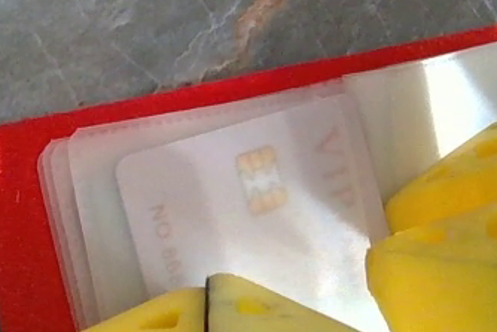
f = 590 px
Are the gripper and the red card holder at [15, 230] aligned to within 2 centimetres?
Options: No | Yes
No
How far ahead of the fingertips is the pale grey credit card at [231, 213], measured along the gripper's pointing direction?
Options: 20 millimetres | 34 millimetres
20 millimetres
